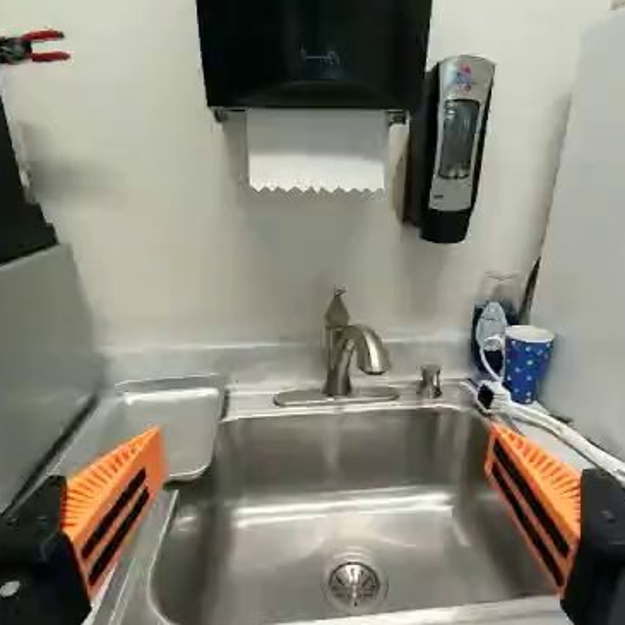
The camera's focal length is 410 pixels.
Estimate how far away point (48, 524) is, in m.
0.114
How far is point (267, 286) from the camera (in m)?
0.850
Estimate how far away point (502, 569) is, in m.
0.670
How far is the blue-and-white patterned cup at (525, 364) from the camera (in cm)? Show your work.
Real span ≈ 8.0 cm
Edge pixels: (504, 364), (548, 364)
Span in the image = 548 - 504 = 44 px
Depth = focal length · real span / span in the image = 410 · 8.0 / 44 = 74.5 cm
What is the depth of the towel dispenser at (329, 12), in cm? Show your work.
Real span ≈ 28.6 cm
Edge pixels: (197, 12), (428, 12)
Span in the image = 428 - 197 = 231 px
Depth = focal length · real span / span in the image = 410 · 28.6 / 231 = 50.8 cm
